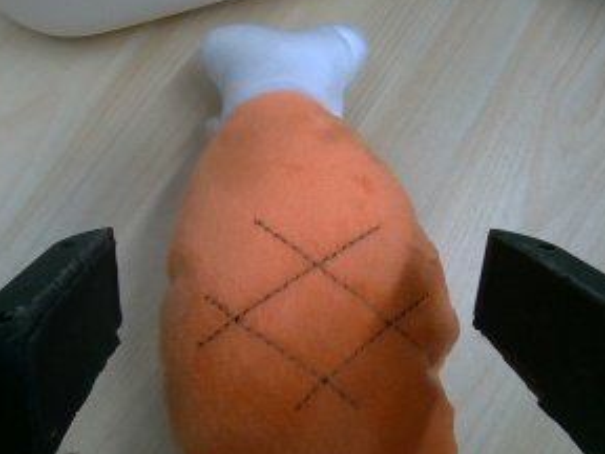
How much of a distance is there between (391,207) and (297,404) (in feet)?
0.17

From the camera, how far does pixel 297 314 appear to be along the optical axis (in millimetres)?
101

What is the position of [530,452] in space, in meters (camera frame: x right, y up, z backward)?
(0.073, -0.073, -0.155)

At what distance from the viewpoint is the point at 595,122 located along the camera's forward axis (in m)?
0.19

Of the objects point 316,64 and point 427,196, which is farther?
point 427,196

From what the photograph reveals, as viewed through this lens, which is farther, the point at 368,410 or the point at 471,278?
the point at 471,278

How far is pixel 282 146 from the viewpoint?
0.388 feet

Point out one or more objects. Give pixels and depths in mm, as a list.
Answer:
- drumstick [307, 289]: 103 mm
- bin [108, 1]: 139 mm

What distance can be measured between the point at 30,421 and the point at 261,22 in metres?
0.16

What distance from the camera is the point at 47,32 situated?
14.8 centimetres

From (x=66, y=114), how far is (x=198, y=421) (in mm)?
115

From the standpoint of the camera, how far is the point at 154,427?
0.14m

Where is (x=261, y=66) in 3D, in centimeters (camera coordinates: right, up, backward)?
(-1.3, 4.9, -13.7)

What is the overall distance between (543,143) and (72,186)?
17.4cm

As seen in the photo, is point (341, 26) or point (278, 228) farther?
point (341, 26)

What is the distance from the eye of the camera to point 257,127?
123 mm

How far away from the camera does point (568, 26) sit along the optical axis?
0.20m

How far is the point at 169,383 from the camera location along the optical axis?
10.4cm
